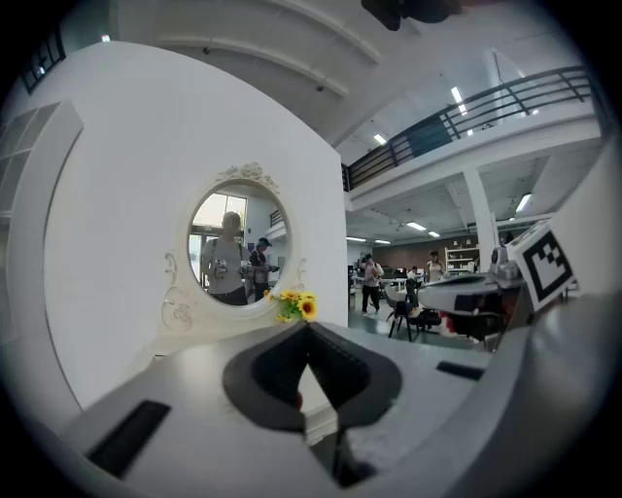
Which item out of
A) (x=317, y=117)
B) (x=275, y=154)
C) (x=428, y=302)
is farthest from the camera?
(x=317, y=117)

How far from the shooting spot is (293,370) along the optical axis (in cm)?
8.1

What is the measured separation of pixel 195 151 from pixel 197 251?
46.8 centimetres

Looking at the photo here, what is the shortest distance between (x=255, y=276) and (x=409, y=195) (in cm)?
325.6

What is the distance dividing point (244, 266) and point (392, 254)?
20.395 ft

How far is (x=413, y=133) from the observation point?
2.217 meters

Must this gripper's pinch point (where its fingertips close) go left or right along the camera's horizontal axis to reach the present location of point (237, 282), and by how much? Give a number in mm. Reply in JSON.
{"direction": "left", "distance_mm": 325}

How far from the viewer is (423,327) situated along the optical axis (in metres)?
2.144

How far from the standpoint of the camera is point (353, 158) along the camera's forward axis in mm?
4655

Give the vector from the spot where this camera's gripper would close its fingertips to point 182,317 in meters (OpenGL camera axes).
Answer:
(-0.484, -0.203, -0.305)

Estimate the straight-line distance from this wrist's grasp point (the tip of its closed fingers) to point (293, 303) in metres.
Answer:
0.518

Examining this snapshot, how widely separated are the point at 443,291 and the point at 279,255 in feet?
2.185

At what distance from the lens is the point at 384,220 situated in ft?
14.380

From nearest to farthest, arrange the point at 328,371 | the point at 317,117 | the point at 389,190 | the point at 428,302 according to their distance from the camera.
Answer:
1. the point at 328,371
2. the point at 428,302
3. the point at 389,190
4. the point at 317,117

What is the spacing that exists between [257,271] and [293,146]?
790 millimetres

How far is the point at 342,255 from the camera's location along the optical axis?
0.977 meters

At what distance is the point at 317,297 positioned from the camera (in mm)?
793

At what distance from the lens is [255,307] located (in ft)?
1.938

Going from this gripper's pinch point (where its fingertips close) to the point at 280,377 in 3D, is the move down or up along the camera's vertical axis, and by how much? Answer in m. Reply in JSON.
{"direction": "down", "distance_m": 0.022}

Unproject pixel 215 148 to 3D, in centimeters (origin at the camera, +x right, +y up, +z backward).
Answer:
(-44.9, 47.8, -54.4)

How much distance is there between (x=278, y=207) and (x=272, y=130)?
0.506m

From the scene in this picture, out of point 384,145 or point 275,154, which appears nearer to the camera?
point 275,154

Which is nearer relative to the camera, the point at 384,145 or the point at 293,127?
the point at 293,127

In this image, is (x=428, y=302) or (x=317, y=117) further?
(x=317, y=117)

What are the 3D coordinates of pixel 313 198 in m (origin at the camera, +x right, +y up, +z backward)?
(0.021, 0.303, -0.860)

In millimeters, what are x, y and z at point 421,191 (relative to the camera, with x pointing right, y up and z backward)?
(2181, 1136, -2366)

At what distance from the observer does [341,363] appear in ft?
0.216
